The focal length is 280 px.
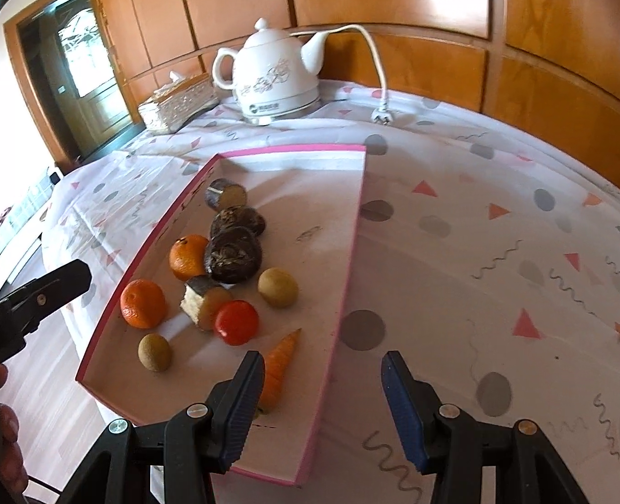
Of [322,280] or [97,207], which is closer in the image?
[322,280]

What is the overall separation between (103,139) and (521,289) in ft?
15.050

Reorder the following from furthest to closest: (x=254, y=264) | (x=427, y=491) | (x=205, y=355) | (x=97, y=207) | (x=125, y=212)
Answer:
(x=97, y=207), (x=125, y=212), (x=254, y=264), (x=205, y=355), (x=427, y=491)

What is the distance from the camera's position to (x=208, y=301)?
17.8 centimetres

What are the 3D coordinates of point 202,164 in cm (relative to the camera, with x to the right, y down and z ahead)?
(-16.3, -13.5, 38.9)

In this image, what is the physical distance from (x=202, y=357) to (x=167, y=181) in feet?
1.018

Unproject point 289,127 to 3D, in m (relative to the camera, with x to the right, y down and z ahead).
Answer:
(-0.035, -0.200, 0.416)

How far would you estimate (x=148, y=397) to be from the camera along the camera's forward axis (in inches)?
6.44

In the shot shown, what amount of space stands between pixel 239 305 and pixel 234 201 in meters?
0.130

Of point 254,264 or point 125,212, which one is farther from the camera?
point 125,212

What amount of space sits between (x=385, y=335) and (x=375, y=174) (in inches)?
7.48

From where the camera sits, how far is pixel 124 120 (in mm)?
3158

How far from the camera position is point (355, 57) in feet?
1.431

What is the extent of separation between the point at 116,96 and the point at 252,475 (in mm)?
4629

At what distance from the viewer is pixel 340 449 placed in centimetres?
13.2

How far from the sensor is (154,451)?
0.057 m

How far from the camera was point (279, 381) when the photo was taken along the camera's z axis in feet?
0.499

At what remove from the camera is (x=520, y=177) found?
0.869ft

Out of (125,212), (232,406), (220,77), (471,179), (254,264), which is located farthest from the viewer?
(220,77)

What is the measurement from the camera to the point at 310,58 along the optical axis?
15.62 inches

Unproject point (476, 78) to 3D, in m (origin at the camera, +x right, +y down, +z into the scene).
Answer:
(0.260, -0.290, 0.329)

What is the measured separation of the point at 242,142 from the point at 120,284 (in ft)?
0.910

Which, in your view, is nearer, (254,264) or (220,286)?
(220,286)
